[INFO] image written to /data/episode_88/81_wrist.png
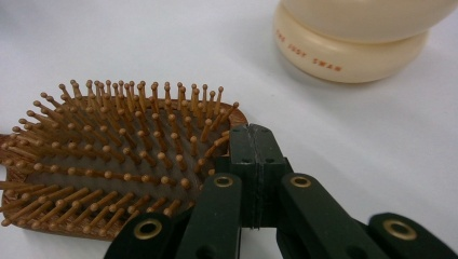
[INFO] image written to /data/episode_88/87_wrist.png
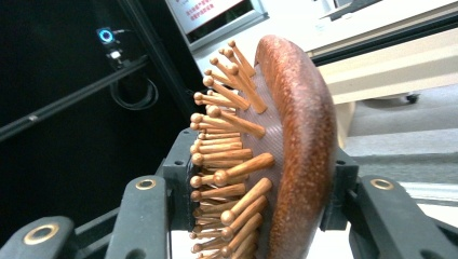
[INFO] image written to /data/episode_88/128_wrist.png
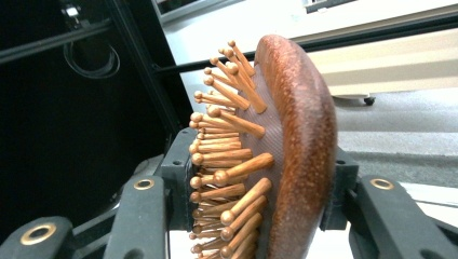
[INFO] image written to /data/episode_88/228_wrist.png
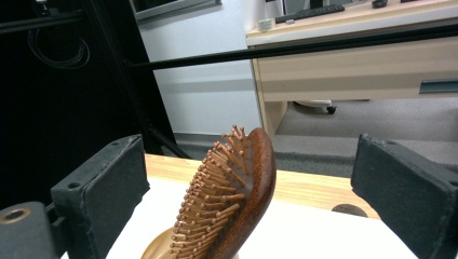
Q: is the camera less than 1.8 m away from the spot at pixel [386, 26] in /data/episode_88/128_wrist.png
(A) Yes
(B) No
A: A
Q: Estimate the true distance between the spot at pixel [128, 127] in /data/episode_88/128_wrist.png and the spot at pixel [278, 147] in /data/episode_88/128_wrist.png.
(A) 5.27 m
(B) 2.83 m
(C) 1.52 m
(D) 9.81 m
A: C
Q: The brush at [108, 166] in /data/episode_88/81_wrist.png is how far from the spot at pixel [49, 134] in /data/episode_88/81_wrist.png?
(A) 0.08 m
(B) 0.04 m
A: B
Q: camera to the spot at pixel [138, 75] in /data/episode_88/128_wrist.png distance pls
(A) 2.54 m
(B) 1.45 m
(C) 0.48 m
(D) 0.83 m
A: B
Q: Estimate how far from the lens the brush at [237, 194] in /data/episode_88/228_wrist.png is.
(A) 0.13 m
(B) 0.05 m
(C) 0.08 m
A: A
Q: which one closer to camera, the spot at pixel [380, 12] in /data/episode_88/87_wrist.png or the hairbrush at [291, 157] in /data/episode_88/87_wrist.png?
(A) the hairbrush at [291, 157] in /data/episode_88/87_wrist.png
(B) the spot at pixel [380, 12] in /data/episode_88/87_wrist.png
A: A
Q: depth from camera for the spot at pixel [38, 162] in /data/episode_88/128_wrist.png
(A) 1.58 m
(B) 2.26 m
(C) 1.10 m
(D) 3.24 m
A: C
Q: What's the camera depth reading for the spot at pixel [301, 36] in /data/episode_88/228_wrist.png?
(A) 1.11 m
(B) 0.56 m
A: A
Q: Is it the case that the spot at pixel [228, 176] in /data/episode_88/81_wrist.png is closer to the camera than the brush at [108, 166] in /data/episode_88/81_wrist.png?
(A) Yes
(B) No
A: A
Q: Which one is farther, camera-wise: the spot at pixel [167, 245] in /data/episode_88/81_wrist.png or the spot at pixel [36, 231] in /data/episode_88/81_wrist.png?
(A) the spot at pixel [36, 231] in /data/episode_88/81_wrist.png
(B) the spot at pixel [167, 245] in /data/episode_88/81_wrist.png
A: A
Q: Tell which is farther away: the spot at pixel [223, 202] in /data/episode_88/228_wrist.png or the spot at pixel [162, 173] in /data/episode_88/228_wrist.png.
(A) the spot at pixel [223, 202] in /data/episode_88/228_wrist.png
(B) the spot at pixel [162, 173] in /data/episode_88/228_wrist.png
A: B
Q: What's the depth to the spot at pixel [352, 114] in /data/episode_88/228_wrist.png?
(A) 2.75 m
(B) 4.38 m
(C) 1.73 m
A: C
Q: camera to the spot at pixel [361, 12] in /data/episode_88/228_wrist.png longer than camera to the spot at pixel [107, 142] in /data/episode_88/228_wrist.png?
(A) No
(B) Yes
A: A
